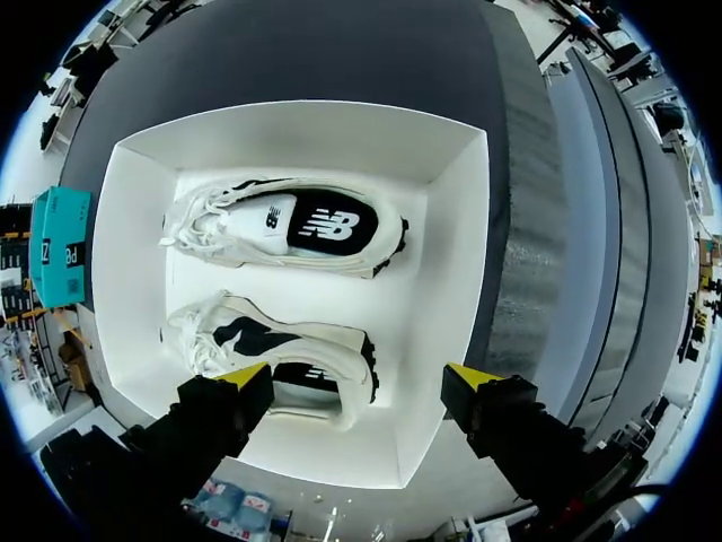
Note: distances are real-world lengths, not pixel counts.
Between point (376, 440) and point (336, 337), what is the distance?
5.15 inches

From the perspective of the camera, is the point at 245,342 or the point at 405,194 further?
the point at 405,194

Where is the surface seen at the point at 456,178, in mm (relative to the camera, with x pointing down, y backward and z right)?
(-83, -177, 82)

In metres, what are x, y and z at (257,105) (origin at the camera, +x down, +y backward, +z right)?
(-0.124, -0.128, -0.073)

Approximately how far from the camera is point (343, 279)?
277mm

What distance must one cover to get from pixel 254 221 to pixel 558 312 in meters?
0.436

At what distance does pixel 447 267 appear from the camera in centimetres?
19.0

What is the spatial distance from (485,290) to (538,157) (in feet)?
0.773

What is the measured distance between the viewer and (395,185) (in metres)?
0.266

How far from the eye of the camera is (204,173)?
0.267 meters

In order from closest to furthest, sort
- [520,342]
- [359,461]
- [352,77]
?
1. [359,461]
2. [352,77]
3. [520,342]

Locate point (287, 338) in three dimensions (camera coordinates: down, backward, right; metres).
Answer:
(0.062, -0.229, -0.073)

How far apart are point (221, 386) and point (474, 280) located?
144 millimetres

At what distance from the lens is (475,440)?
0.064 m

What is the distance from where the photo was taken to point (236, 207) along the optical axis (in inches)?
7.70

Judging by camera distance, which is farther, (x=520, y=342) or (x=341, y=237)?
(x=520, y=342)

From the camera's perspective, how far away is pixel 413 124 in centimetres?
14.2

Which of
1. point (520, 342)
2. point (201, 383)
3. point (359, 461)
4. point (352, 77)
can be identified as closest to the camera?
point (201, 383)

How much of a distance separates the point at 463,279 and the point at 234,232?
7.64 inches

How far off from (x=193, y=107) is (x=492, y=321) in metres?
0.585

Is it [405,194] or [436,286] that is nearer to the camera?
[436,286]

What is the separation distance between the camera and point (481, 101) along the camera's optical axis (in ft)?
0.828

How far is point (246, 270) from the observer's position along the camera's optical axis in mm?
278
